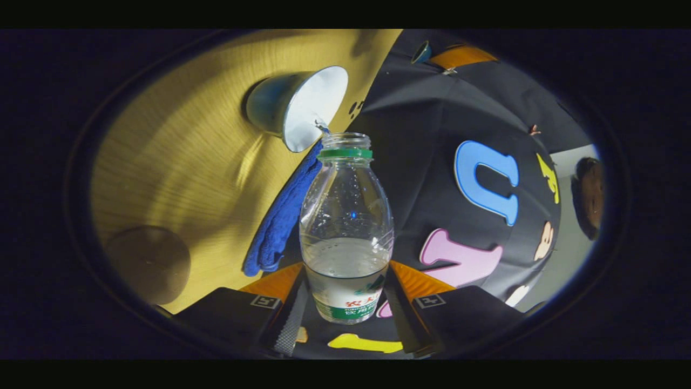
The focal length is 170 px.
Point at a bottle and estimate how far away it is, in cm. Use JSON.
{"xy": [346, 220], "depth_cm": 10.1}
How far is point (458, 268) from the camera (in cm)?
42.2
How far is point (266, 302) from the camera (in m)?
0.069
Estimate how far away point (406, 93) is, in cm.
41.0
